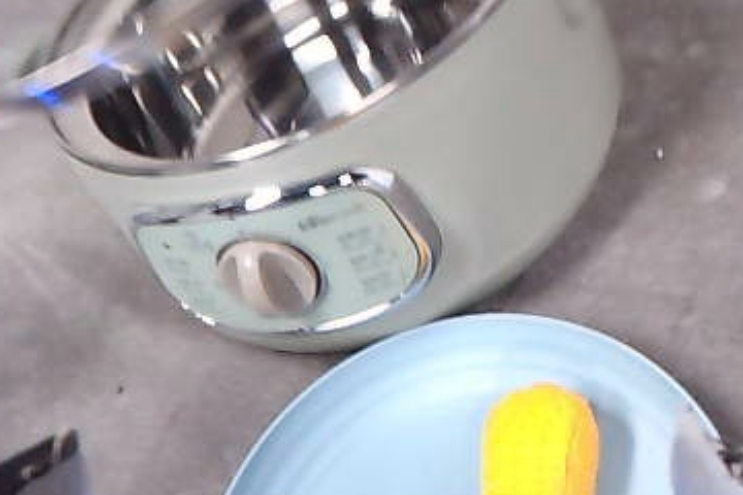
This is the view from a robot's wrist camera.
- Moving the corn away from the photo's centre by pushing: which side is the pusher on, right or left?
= left
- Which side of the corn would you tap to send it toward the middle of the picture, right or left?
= right
